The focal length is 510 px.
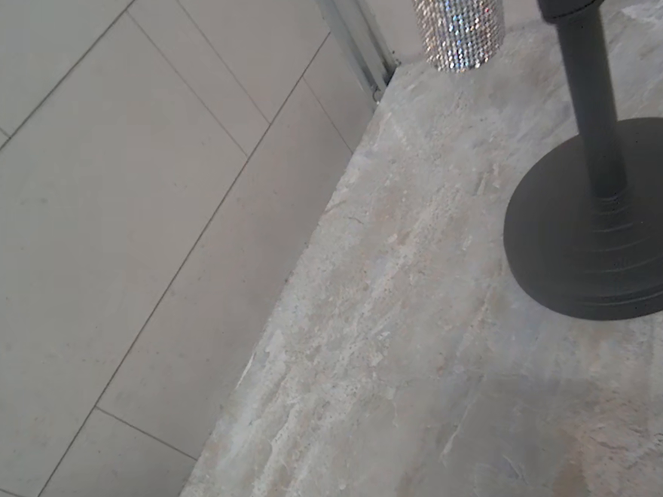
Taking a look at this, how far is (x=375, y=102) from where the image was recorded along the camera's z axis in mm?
513

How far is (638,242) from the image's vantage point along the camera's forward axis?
0.21 meters

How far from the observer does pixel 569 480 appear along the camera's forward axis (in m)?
0.18

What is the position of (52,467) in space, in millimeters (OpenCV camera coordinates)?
(-161, 121, 306)

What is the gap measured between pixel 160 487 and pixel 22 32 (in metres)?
0.27

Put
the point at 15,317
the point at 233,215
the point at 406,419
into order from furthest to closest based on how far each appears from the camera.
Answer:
the point at 233,215, the point at 15,317, the point at 406,419

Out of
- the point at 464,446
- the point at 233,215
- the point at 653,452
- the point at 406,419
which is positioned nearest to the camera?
the point at 653,452

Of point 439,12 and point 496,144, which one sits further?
point 496,144

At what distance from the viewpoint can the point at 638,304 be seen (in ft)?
0.68

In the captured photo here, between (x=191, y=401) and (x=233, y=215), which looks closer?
(x=191, y=401)

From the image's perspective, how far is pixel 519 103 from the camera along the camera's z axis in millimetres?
344

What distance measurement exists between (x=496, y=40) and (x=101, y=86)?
0.24 metres

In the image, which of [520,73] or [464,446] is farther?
[520,73]

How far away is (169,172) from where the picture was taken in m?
0.38

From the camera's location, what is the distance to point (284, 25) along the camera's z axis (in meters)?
0.45

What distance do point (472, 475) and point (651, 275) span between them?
114 mm

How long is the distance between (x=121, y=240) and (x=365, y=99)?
0.27 metres

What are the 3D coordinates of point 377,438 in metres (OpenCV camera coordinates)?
(0.024, 0.092, 0.250)

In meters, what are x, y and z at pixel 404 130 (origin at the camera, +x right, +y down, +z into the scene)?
(0.061, -0.085, 0.412)

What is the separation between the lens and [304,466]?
0.875 feet

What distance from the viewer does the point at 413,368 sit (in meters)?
0.26

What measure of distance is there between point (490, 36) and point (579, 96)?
0.163 feet

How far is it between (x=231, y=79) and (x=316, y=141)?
0.288 feet
